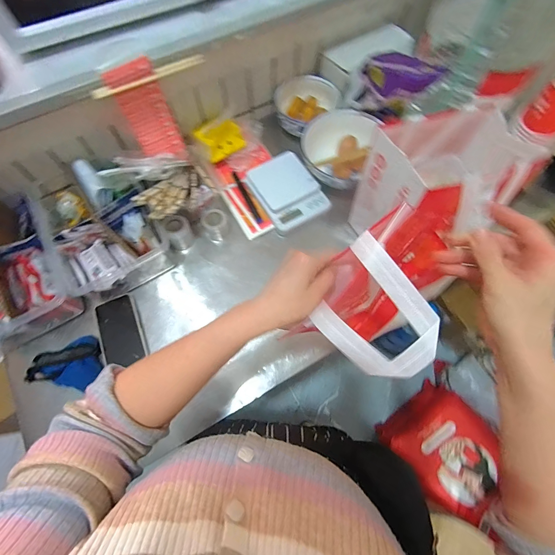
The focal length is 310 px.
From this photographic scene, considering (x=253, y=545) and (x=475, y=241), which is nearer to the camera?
(x=253, y=545)

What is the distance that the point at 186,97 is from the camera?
0.671 meters

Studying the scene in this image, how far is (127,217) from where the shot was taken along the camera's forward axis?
651 mm

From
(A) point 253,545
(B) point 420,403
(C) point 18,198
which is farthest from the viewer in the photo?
(B) point 420,403

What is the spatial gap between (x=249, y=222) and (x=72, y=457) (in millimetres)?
533

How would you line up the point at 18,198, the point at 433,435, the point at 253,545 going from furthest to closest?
the point at 433,435
the point at 18,198
the point at 253,545

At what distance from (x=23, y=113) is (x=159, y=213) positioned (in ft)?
0.838

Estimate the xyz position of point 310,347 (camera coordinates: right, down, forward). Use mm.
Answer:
(63, 132, 598)

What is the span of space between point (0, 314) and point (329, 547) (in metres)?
0.596

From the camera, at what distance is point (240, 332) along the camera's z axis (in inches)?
12.56

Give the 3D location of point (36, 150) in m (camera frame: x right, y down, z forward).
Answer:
(-0.471, -0.249, 0.615)

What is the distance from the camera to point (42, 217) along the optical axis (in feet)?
2.117

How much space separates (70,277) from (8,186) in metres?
0.248

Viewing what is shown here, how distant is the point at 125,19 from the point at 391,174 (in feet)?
1.722

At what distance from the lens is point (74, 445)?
0.270m

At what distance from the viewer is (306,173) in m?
0.701

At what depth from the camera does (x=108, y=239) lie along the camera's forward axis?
623 mm

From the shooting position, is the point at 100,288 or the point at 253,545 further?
the point at 100,288

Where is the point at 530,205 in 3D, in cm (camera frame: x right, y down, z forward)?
(56.0, -16.0, 69.7)

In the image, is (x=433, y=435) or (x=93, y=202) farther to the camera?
(x=433, y=435)

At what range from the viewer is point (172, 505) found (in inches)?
9.39

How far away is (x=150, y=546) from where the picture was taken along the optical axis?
21.1cm

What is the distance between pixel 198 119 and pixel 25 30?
31.2 cm
